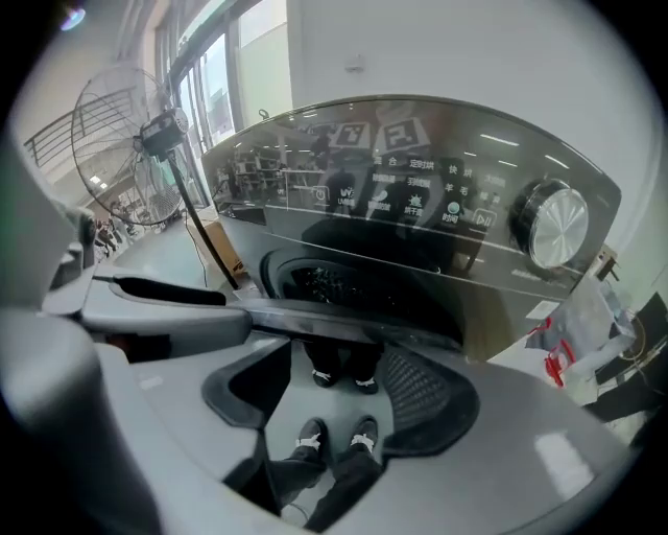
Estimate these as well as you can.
A string stretched from the spot at (421, 232) to the spot at (230, 223) would measure 32.6 centimetres.
The distance separating the spot at (237, 153) and the spot at (342, 206) is roughly 15.5 centimetres.
How much farther the spot at (342, 206) is than the spot at (374, 138) from the camera: 4.4 centimetres.
